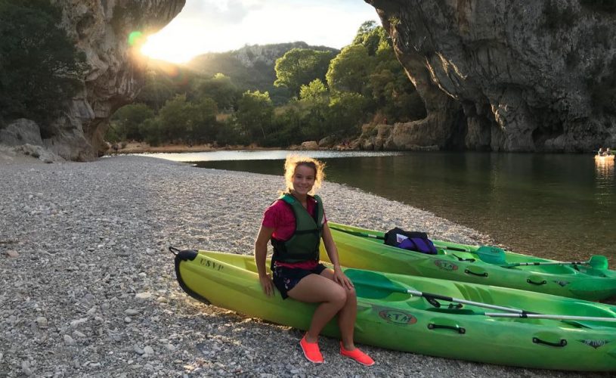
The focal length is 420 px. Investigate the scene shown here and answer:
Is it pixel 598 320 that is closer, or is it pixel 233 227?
pixel 598 320

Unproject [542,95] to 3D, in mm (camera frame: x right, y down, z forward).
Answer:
(22559, -8987, 40312)

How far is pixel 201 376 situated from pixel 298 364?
88 cm

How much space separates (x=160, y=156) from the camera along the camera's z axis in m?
46.7

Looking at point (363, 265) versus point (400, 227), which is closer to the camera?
point (363, 265)

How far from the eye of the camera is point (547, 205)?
13891mm

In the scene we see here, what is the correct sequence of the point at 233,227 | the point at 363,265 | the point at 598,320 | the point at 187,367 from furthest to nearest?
the point at 233,227, the point at 363,265, the point at 598,320, the point at 187,367

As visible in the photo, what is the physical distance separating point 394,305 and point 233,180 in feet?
45.5

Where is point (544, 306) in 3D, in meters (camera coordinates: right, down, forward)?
(2.79, 1.38, 4.93)

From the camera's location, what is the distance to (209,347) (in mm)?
4043

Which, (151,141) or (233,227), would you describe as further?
(151,141)

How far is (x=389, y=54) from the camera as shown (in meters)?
66.6

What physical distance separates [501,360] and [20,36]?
27274 mm

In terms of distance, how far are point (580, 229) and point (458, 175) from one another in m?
12.8

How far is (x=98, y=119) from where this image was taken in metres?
34.5

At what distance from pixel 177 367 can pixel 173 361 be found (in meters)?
0.11

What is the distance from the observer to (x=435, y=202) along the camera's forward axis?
14.9 meters

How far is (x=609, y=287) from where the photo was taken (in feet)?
19.7

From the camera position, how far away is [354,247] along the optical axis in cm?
655

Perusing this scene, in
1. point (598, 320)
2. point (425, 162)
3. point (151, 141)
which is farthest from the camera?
point (151, 141)

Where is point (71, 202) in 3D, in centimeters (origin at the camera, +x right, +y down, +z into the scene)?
(-558, 31, 988)

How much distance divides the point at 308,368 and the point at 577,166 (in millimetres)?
28589

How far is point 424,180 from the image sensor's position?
21.2 metres
